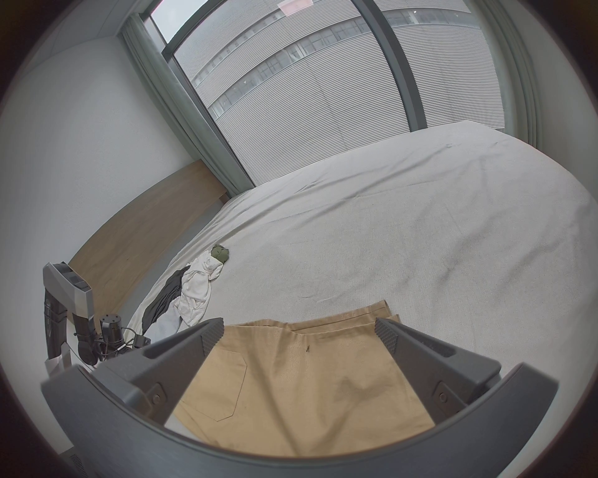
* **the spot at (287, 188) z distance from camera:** 83 cm
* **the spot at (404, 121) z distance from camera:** 81 cm
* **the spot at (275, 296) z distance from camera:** 32 cm
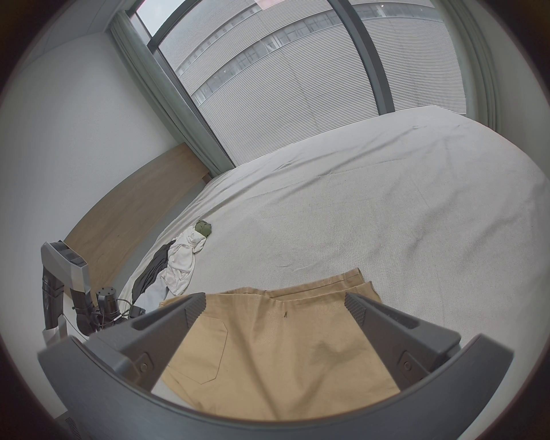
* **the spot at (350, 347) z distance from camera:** 13 cm
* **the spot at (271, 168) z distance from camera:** 76 cm
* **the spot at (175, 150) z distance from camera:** 111 cm
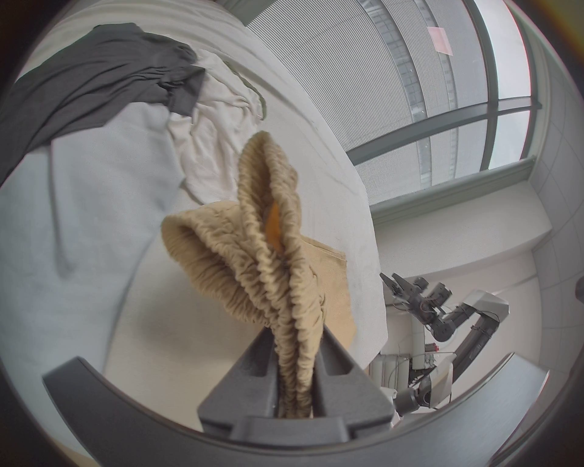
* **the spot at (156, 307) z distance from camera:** 11 cm
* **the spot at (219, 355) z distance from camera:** 14 cm
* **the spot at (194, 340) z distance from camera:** 12 cm
